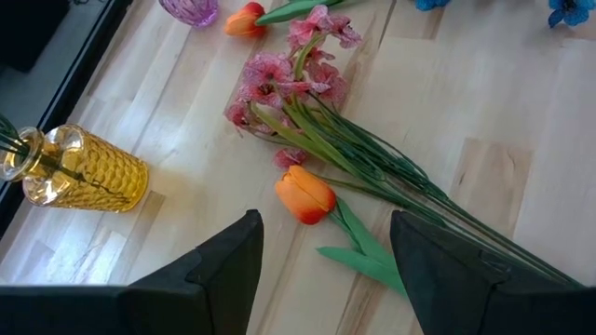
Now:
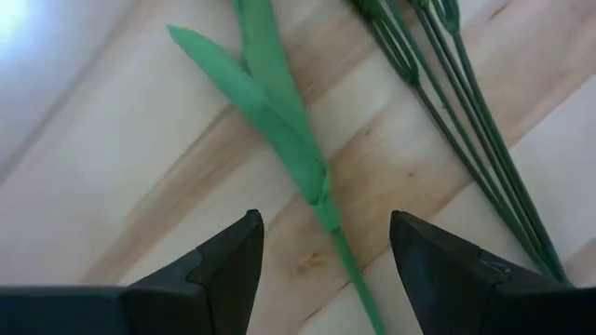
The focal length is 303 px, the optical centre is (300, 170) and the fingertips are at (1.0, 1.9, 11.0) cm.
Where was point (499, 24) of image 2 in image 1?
[465, 184]
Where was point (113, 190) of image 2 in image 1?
out of view
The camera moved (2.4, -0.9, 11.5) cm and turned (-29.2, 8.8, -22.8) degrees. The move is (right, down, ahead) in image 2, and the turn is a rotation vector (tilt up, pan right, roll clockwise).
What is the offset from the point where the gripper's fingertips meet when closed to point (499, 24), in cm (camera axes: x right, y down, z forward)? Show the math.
In image 1: (465, 184)
Lens distortion: small
With the camera's turn undone = (465, 184) rotated by (29.2, -8.8, 22.8) degrees = (429, 85)
Parallax in x = 429 − 499 = -70 px
Pixels from centre = 429 − 300 = 129 px
Depth = (focal length × move right − pixels from centre × move ahead) / parallax = (303 × 2.4 − 129 × 11.5) / (-70) = (727.2 − 1483.5) / (-70) = -756.3 / (-70) = 10.8 cm
Right of the camera = (x − centre x) × depth / focal length = (499 − 300) × 10.8 / 303 = 7.1 cm
Down from the camera = (y − centre y) × depth / focal length = (24 − 170) × 10.8 / 303 = -5.2 cm
Offset = (right, down, depth) − fingertips = (7.1, -5.2, 10.8) − (1.0, 1.9, 11.0) = (6.1, -7.1, -0.2) cm
Would closing now pinch that exact spot? no
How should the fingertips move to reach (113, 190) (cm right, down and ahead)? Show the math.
In image 1: out of view, so can't triangulate
Depth ≈ 12.8 cm
Right of the camera = (x − centre x) × depth / focal length = (113 − 300) × 12.8 / 303 = -7.9 cm
Down from the camera = (y − centre y) × depth / focal length = (190 − 170) × 12.8 / 303 = 0.8 cm
Offset = (right, down, depth) − fingertips = (-7.9, 0.8, 12.8) − (1.0, 1.9, 11.0) = (-8.9, -1.1, 1.8) cm
Would closing now pinch that exact spot? no
